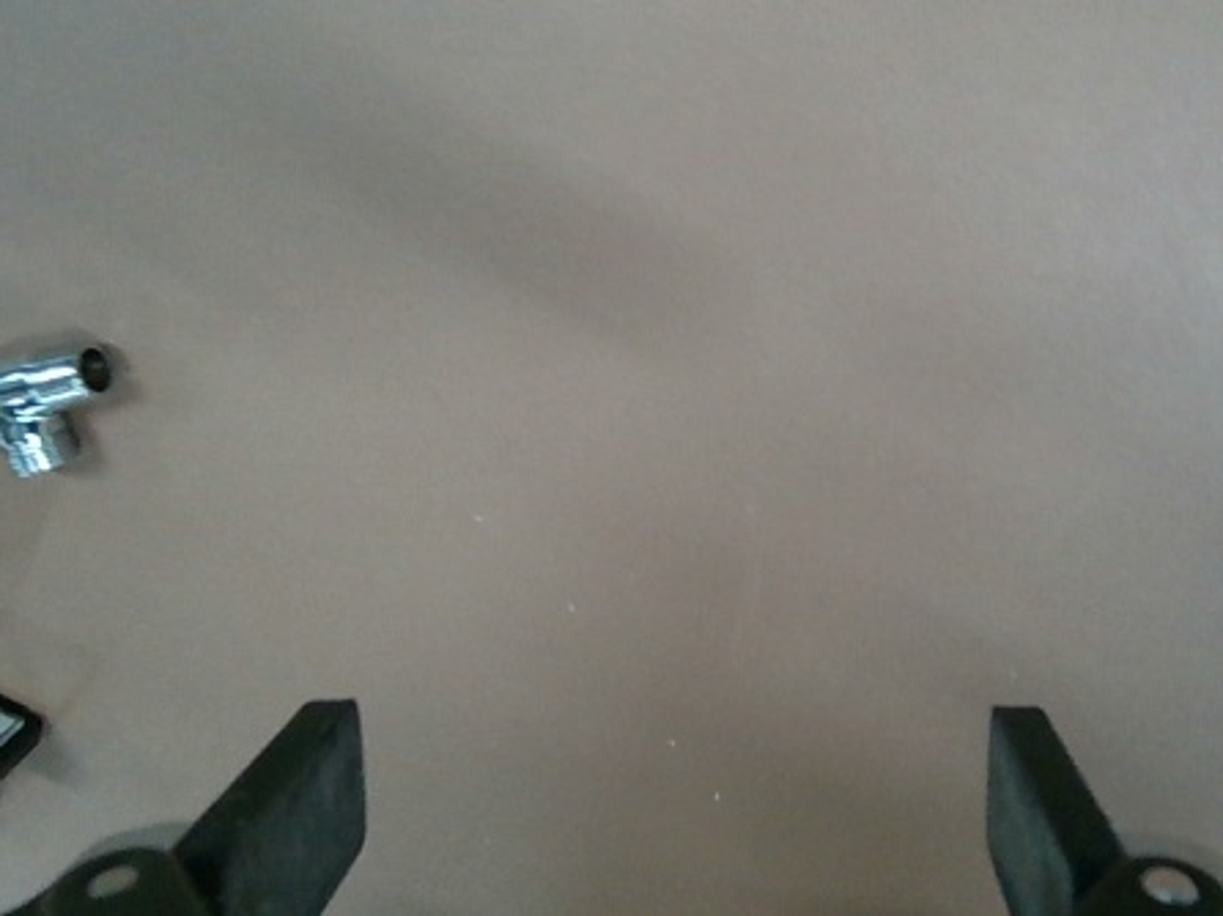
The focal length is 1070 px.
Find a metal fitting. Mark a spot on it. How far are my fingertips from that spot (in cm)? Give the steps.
Where the fingertips would meet: at (674, 764), depth ≈ 16.4 cm
Metal fitting: at (15, 404), depth ≈ 32.3 cm
Ahead = object depth − fingertip depth = 32.3 − 16.4 = 15.9 cm
Right of the fingertips ≈ -21.2 cm
Down from the fingertips ≈ -4.9 cm
Total distance = √(ahead² + right² + down²) = √(15.9² + (-21.2)² + (-4.9)²) = 26.9 cm
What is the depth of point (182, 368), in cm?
33.6
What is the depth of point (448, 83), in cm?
30.9
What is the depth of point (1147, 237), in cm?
30.7
